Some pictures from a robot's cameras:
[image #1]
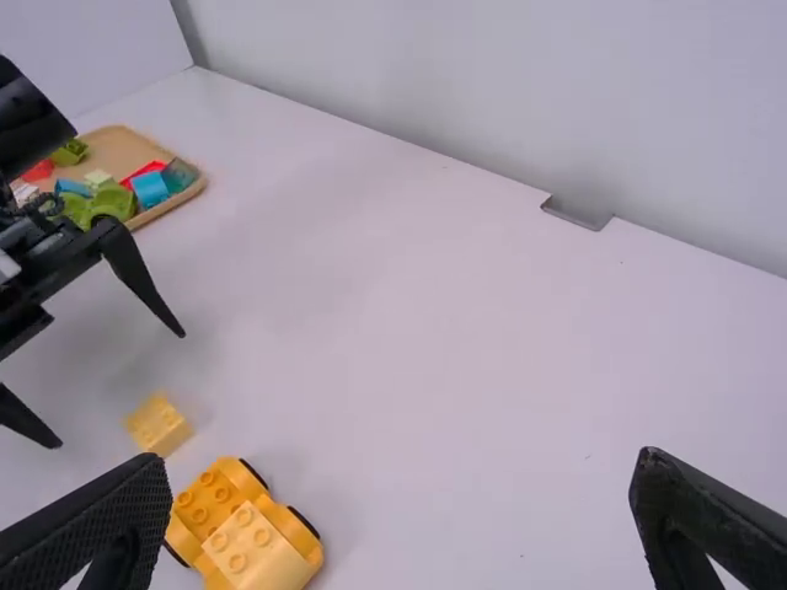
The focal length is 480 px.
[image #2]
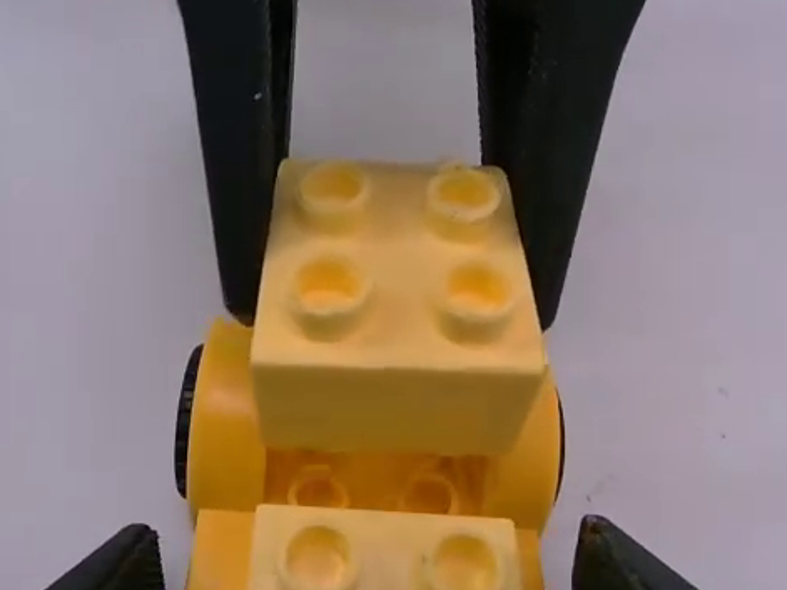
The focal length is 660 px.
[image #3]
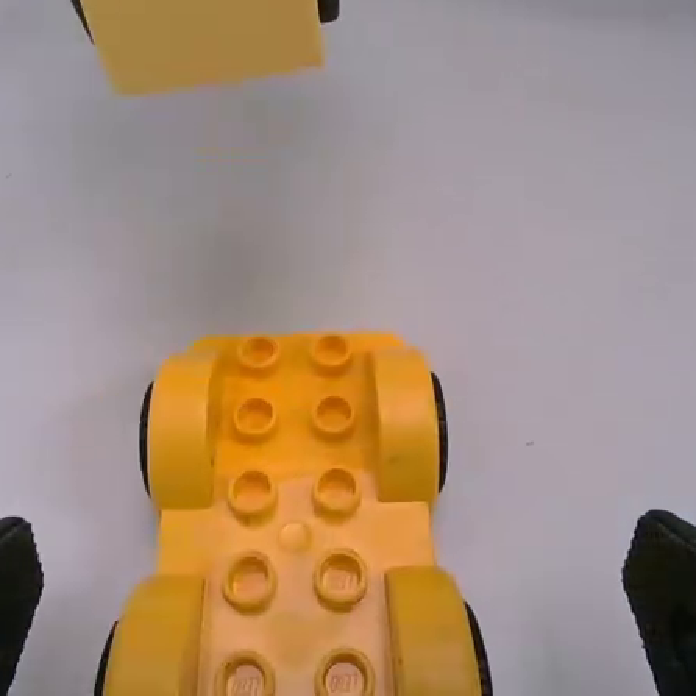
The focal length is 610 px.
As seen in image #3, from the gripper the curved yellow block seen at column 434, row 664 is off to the right.
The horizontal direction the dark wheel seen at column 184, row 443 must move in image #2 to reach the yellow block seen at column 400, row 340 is right.
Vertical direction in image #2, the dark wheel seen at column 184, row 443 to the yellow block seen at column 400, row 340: up.
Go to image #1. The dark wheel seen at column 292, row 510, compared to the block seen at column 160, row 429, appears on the right side in the image.
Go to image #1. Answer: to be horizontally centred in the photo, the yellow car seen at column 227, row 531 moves right.
